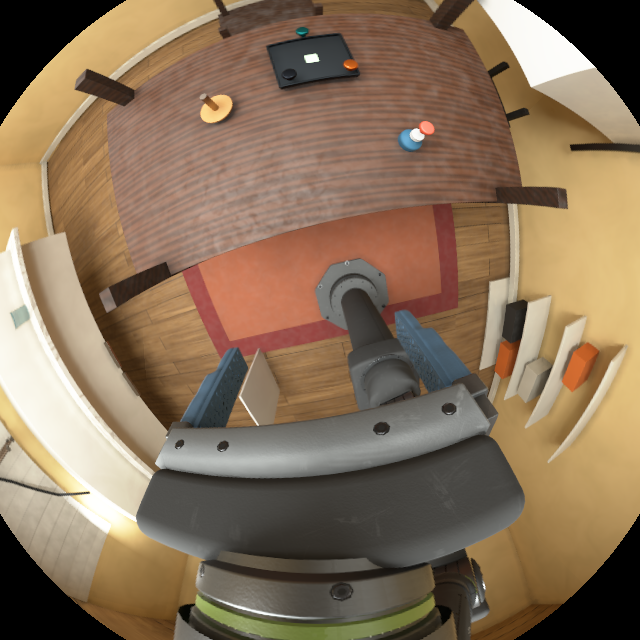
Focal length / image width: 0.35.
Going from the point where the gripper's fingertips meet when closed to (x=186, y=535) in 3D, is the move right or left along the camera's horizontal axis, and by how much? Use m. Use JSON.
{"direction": "left", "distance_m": 0.032}

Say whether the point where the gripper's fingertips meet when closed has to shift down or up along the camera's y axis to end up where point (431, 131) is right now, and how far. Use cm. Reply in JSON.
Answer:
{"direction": "up", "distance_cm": 41.2}

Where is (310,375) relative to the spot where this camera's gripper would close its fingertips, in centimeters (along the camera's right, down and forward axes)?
(-7.1, 41.5, 155.8)

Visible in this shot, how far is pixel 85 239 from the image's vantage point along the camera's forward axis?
3.756ft

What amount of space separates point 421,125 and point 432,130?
0.087 ft

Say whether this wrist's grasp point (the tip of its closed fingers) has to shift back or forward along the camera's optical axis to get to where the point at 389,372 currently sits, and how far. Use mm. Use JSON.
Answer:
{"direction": "forward", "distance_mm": 422}

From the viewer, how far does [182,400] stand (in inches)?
74.02

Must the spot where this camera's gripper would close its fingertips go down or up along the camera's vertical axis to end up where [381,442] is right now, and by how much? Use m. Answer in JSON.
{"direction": "down", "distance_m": 0.017}

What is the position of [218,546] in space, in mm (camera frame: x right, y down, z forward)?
(-24, 54, 30)

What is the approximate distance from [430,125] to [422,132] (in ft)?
0.090

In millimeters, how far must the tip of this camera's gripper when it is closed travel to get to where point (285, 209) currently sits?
457

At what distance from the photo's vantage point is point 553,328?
3.112 feet

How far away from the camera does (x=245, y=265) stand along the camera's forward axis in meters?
1.321

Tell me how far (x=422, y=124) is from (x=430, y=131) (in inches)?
0.89

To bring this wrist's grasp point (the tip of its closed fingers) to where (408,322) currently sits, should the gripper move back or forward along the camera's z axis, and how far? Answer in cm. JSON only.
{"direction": "back", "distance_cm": 2.7}

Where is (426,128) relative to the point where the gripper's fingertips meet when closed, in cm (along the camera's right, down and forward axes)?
(22.5, -41.6, 15.9)

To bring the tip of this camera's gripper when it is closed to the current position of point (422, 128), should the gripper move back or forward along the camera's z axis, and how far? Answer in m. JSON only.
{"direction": "forward", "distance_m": 0.160}

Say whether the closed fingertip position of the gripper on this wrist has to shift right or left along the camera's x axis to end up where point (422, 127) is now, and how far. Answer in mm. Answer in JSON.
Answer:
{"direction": "right", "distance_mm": 216}

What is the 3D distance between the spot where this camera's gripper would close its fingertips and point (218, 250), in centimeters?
51.1

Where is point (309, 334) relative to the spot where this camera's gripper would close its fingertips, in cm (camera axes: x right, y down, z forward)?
(-6.9, 8.3, 138.2)
